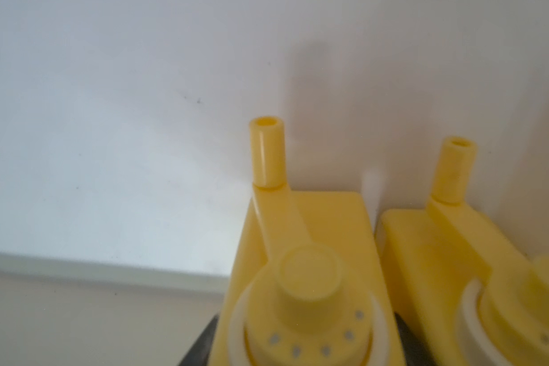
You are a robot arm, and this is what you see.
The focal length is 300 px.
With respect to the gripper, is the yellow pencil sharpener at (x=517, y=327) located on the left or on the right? Right, I think.
